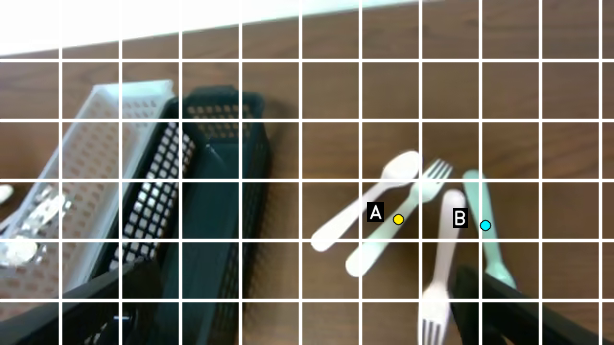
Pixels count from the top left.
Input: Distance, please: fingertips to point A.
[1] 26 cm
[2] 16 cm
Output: 1
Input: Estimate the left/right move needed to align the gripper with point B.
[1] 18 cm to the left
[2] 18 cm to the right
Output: 2
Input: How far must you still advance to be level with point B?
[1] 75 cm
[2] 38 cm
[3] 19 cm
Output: 3
